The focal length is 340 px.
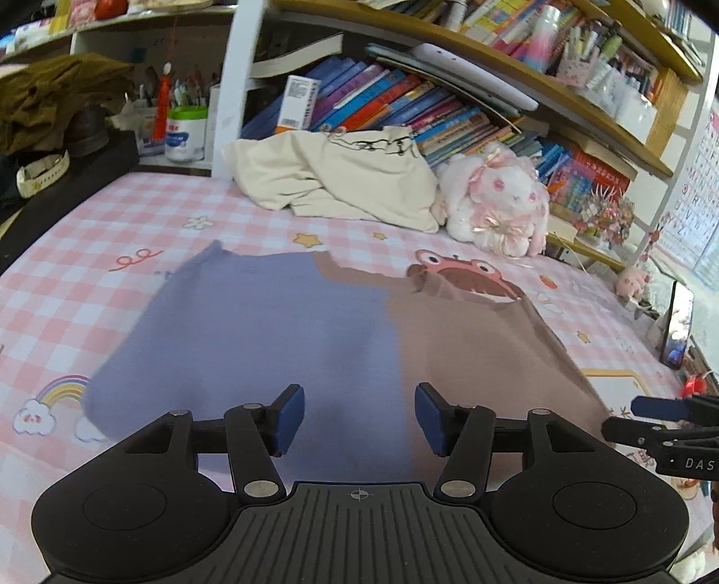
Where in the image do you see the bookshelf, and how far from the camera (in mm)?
[405,103], 505 mm

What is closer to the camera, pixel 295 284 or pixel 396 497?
pixel 396 497

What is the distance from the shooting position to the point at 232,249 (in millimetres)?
343

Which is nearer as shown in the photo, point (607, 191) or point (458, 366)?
point (458, 366)

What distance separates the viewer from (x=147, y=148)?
50.5 cm

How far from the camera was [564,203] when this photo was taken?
610 millimetres

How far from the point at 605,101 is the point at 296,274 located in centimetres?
60.7

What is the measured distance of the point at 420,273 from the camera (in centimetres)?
37.4

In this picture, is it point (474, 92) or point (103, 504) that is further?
point (474, 92)

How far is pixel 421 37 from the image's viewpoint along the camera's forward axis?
41.3 cm

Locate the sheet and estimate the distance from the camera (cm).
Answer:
[90, 233], 29.9 cm

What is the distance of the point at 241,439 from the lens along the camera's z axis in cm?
7.8

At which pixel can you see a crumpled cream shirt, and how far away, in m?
[342, 179], 0.474 m

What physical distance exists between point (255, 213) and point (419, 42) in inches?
16.59

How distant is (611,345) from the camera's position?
0.411 metres

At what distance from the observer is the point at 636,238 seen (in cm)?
62.3

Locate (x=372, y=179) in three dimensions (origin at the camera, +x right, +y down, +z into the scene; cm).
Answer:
(1.7, -20.0, 48.9)

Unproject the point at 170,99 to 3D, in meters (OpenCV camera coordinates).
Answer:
(-0.390, -0.430, 0.506)

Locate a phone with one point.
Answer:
(677, 329)

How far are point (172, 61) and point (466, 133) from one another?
0.674 metres

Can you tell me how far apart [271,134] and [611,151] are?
721mm

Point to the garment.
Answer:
(269, 333)
